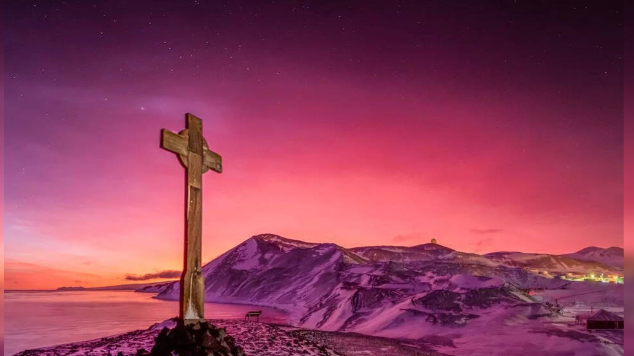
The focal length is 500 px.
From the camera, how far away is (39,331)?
30.8 metres

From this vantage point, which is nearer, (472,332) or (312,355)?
(312,355)

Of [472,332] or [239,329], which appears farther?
[472,332]

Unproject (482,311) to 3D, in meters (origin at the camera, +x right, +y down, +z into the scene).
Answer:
(11.32, 9.17, 34.03)

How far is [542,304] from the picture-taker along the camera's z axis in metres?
34.5

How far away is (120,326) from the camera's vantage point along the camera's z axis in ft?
113

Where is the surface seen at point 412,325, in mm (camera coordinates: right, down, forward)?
(6323, 9748, 32815)

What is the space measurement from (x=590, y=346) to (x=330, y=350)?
16440mm

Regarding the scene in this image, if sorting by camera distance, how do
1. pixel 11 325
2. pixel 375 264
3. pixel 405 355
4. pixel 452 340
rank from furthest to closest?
pixel 375 264, pixel 11 325, pixel 452 340, pixel 405 355

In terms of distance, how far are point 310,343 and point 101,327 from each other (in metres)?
25.5

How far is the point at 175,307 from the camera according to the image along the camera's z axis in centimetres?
6485

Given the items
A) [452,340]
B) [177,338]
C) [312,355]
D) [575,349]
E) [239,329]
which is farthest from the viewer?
[452,340]

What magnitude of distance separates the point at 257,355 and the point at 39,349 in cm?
641

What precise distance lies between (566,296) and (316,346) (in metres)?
62.9

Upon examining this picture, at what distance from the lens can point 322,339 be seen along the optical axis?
21346mm

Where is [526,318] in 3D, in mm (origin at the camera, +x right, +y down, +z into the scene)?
(13440, 9023, 31954)

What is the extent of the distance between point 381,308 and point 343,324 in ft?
10.8

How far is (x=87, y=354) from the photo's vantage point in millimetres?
12191

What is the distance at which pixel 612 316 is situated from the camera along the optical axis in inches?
1250

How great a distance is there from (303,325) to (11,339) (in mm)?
22194

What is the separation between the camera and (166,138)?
8.65 metres

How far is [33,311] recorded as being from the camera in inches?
2235

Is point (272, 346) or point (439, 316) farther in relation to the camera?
point (439, 316)
